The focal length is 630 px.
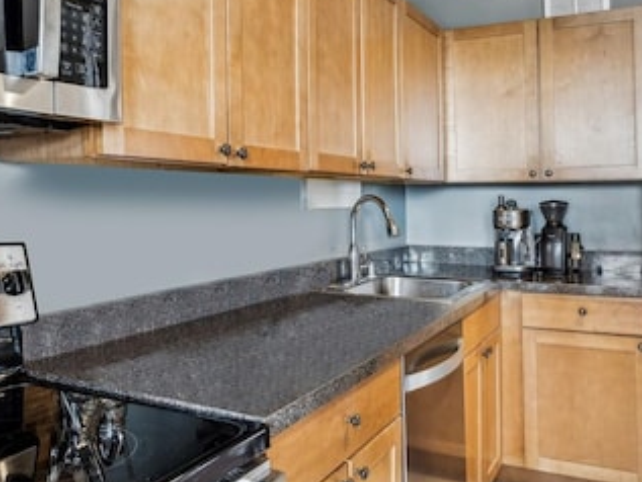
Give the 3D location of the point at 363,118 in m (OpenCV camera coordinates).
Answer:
(0.15, -0.43, 2.19)

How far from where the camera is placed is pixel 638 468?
2.55 meters

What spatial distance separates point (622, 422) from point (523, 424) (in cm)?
38

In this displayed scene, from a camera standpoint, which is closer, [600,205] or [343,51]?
[343,51]

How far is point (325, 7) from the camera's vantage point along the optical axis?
6.33 ft

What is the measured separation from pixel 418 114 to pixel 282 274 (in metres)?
0.97

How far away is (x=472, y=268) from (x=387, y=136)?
44.8 inches

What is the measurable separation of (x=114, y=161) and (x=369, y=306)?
1044mm

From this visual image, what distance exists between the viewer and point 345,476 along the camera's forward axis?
1.35 meters

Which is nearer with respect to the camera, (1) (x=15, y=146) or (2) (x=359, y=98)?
(1) (x=15, y=146)

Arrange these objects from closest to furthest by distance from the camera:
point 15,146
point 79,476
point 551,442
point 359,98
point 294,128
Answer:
point 79,476 → point 15,146 → point 294,128 → point 359,98 → point 551,442

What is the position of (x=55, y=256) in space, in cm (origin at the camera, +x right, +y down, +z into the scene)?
(-62, 3, 143)

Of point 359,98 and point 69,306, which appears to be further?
point 359,98

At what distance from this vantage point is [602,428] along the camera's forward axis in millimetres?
2597

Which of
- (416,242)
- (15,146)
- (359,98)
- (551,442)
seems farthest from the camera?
(416,242)

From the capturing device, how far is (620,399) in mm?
2560

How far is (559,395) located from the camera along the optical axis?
2.65 metres

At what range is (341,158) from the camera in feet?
6.70

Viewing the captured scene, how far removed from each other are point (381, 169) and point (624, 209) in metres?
1.41

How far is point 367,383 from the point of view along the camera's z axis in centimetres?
144

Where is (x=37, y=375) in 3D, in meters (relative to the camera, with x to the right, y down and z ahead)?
(-0.58, 0.27, 1.27)

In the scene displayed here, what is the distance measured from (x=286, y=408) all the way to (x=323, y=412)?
186 mm

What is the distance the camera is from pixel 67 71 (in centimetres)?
103
